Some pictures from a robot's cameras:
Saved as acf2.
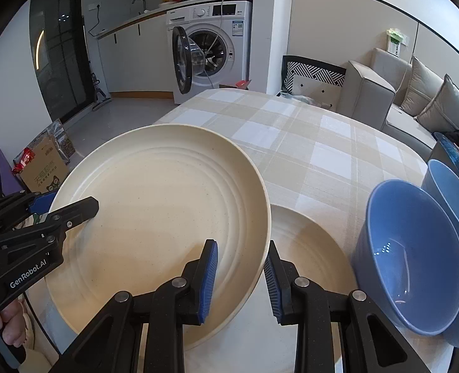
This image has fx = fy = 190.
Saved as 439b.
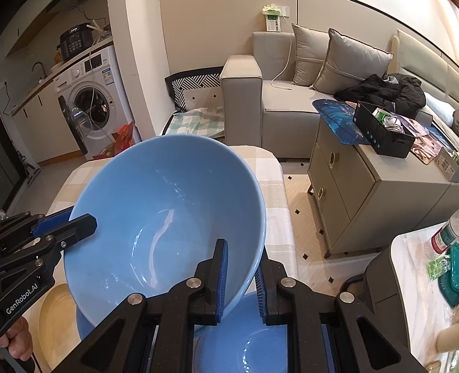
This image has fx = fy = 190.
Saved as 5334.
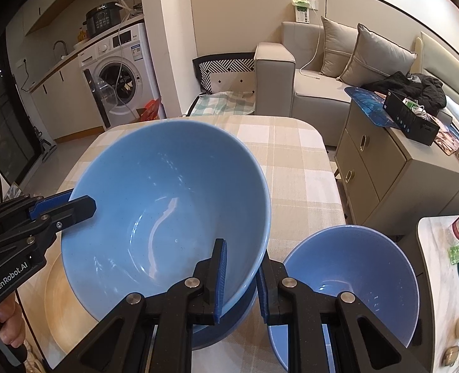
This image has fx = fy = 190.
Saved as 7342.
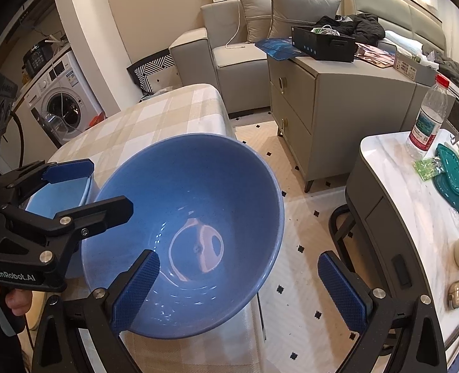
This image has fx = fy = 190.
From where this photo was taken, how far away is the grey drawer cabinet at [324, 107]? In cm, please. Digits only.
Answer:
38.7
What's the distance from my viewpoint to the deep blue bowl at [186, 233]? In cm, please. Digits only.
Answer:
18.8
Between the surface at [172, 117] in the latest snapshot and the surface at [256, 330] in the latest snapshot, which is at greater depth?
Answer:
surface at [172, 117] in the latest snapshot
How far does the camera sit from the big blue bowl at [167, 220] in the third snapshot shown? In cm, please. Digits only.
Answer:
18.6
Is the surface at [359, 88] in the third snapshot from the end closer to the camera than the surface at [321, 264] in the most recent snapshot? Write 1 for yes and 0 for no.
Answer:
0
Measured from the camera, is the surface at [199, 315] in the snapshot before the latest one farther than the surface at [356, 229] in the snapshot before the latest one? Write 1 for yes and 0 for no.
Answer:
0
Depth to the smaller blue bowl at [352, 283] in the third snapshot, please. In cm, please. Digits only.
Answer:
17.5
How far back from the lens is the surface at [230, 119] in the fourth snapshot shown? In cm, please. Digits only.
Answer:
110.6
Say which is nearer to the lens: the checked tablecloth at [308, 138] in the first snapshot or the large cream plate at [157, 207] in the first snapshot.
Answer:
large cream plate
